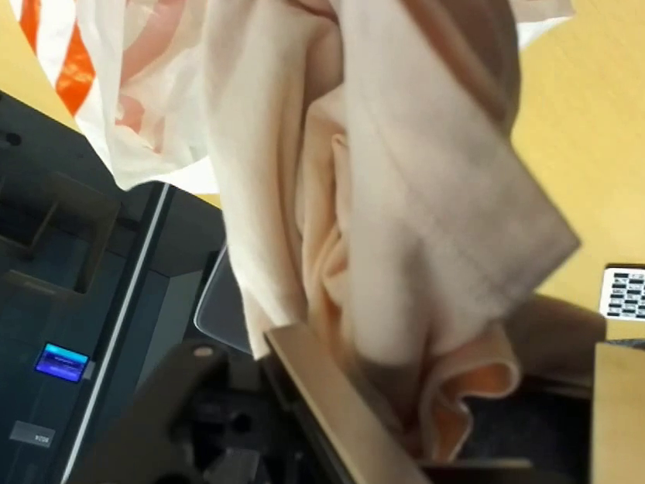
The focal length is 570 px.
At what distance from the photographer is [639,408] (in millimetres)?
102

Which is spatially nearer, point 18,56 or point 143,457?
point 143,457

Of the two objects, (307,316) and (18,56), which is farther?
(18,56)

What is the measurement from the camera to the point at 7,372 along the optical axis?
3812mm

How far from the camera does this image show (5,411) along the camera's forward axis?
3.780 metres

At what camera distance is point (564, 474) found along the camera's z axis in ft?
0.301

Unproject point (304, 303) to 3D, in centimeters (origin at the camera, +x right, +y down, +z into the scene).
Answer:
(-0.5, 1.6, 14.7)

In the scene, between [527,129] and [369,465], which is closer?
[369,465]

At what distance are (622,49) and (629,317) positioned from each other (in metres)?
0.504

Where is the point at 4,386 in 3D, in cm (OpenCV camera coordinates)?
(-223.2, 101.2, 378.9)

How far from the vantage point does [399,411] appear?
0.402 feet

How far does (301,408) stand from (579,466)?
0.148 ft

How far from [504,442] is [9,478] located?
4554mm

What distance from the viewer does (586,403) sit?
0.366ft

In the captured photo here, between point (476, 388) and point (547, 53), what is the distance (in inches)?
17.42

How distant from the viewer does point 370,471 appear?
0.081 metres

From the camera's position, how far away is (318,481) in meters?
0.093
